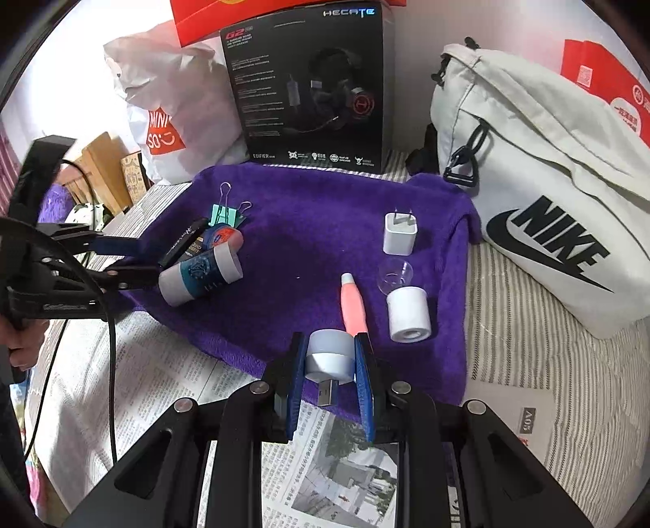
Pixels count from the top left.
The range from the camera to pixel (487, 187) is 17.8 cm.
Seen from the camera, pixel (399, 271) lies at a depth of 21.0 cm.
Pixel (146, 381) lies at roughly 16.7 cm from the camera.
The estimated depth of pixel (257, 344) from the camera is 18.1 cm.
Checking pixel (440, 142) against pixel (355, 304), the one with less depth is pixel (355, 304).
Between pixel (146, 381) and pixel (397, 95), the distance is 46.2 cm.
Pixel (355, 304) and pixel (257, 344) are 8.1 cm apart.
